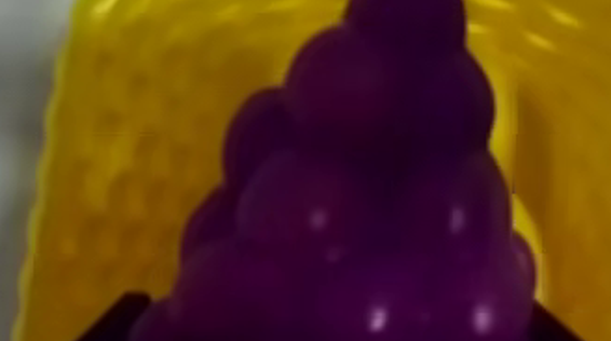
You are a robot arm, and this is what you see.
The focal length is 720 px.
Estimate the distance between the camera and the spot at pixel (4, 231). Say it as you would aloud.
thirty-two centimetres
I'd like the distance from the camera to the spot at pixel (565, 19). Say it as you would aloud.
twenty-two centimetres
Depth of the spot at pixel (608, 278) from the viewer? Say it as you would aloud.
twenty-two centimetres
